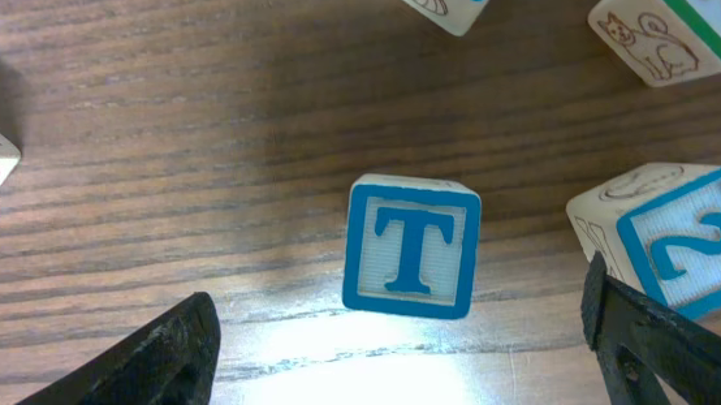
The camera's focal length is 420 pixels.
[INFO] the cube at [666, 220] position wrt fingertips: 2.5 inches to the right, 0.8 inches up and 0.4 inches forward
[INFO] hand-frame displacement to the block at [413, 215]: 0.2 inches to the right, 0.9 inches up and 0.4 inches forward
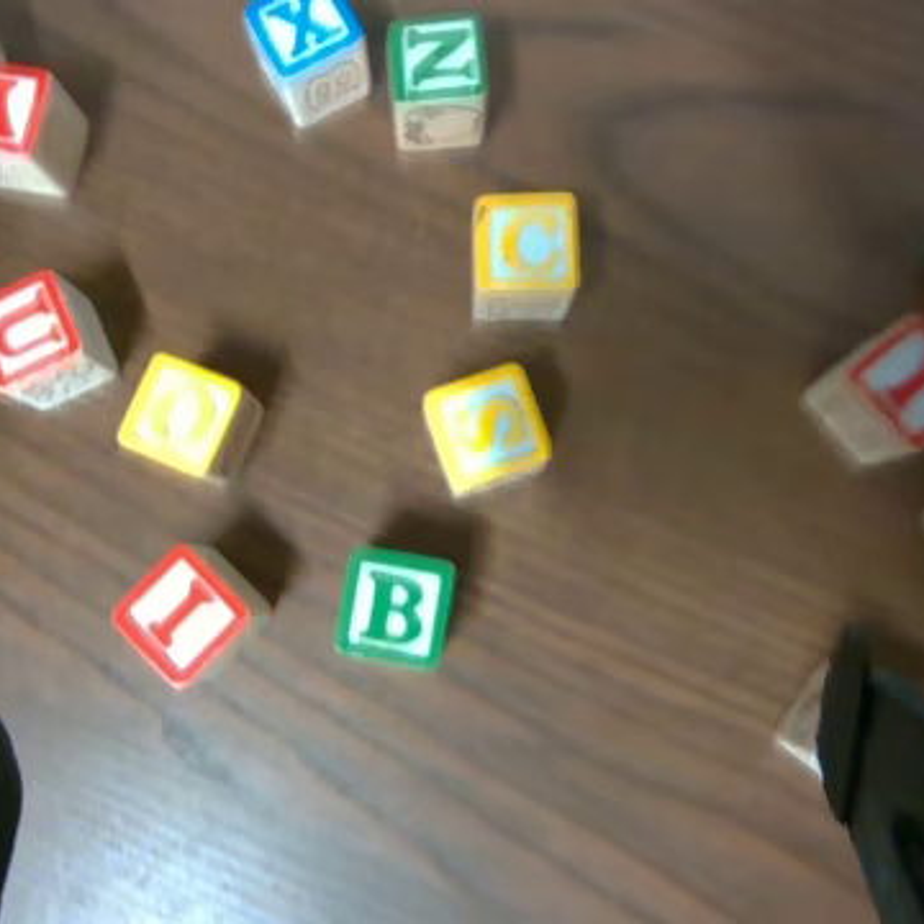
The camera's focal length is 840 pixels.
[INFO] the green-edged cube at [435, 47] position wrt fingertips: 0.4 inches to the right, 3.2 inches up and 8.5 inches forward
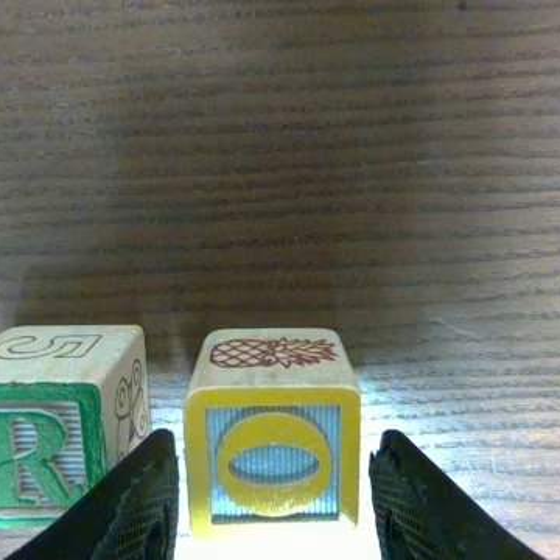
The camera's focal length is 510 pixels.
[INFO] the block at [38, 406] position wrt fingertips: 1.5 inches to the left, 0.7 inches up and 0.2 inches back
